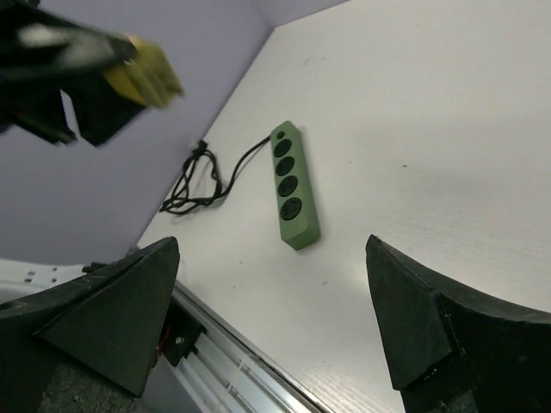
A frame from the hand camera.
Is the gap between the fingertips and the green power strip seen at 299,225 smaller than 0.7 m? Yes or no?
Yes
